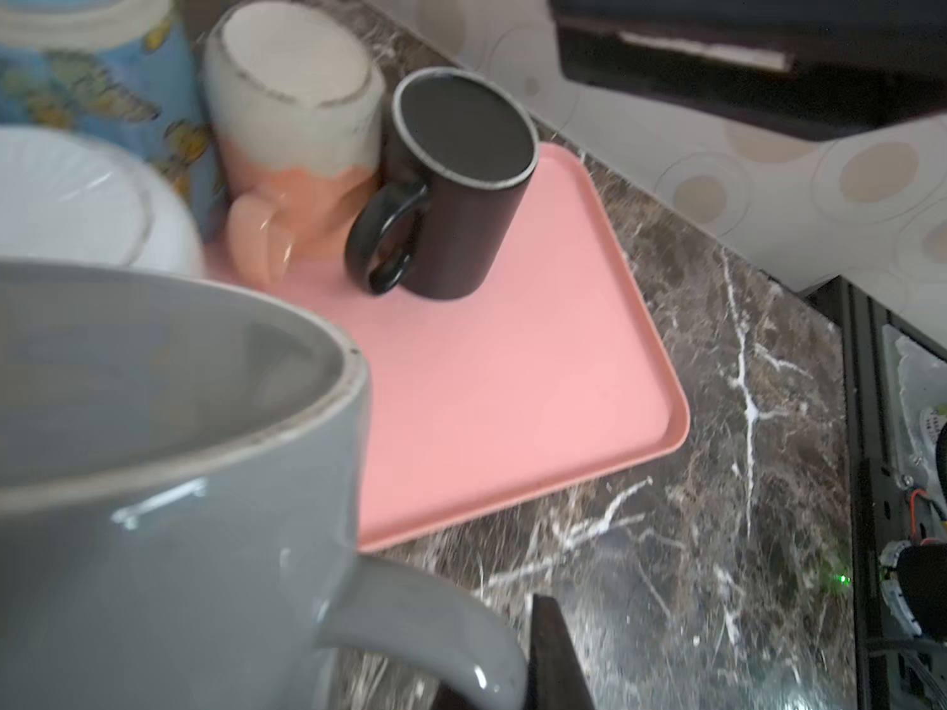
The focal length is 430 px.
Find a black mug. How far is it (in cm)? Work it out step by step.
Location: (461, 154)
Endpoints: (384, 171), (514, 212)
Size in pixels = √((514 − 384)² + (212 − 171)²) = 136 px
Real size ≈ 7.1 cm
Distance from the camera = focal length × real size / size in pixels = 430 × 7.1 / 136 = 22.4 cm
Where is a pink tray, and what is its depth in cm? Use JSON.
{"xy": [528, 391], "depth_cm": 28.8}
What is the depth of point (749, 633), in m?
0.28
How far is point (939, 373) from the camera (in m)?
0.47
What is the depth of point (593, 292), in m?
0.34
